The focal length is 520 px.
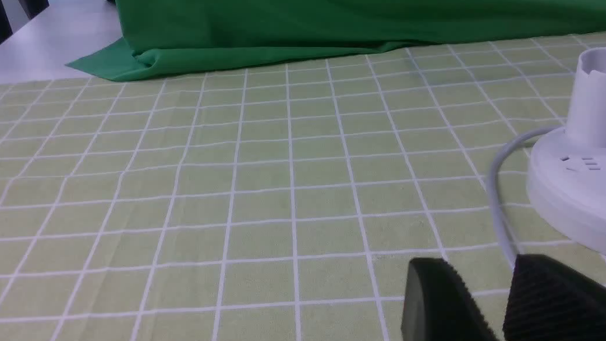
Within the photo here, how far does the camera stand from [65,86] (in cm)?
61.8

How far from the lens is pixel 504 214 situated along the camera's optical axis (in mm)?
371

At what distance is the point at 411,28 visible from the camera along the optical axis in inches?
24.60

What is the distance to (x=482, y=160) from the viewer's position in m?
0.428

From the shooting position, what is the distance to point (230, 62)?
62.1 centimetres

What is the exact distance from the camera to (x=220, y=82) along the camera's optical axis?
0.594m

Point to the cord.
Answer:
(493, 193)

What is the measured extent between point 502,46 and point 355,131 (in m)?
0.251

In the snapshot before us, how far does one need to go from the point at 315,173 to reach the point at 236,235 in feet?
0.302

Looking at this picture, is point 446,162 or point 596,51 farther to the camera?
point 446,162

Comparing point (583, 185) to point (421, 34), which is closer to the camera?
point (583, 185)

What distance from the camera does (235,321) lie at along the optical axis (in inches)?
12.06

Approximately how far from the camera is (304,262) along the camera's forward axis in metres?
0.343

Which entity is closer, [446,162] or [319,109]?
[446,162]

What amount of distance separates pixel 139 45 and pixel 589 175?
0.510 m

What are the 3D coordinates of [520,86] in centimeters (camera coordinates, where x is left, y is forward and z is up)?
(-21.4, 53.0, 8.3)

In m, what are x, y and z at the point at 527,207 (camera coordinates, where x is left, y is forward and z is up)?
(-0.156, 0.376, -0.026)

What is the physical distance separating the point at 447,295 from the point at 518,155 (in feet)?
1.184
